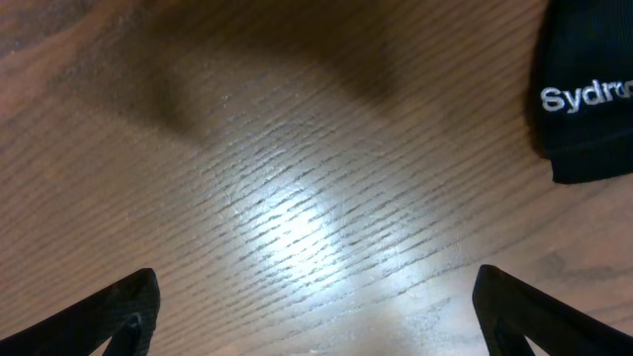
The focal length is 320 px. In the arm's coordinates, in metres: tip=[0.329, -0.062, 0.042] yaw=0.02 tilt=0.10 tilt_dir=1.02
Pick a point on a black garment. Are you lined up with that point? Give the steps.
Black garment: at (584, 112)
Spot straight below the gripper: (307, 213)
Offset right in the picture ≈ 0.106 m
Offset up in the picture ≈ 0.047 m
Picture right, in the arm's axes = (cos(yaw), sin(yaw)) = (cos(0.02), sin(0.02)) = (1.000, 0.020)
Picture up, in the arm's axes = (-sin(yaw), cos(yaw)) = (-0.020, 1.000)
Move = offset right * picture right + offset up * picture up = 0.106 * (1.000, 0.020) + 0.047 * (-0.020, 1.000) = (0.105, 0.049) m
Goal = tip + move = (0.329, -0.062) + (0.105, 0.049) = (0.434, -0.013) m
Distance to move = sqrt(0.105^2 + 0.049^2) = 0.116 m
Lined up (within 0.02 m)? 0.116 >= 0.02, so no
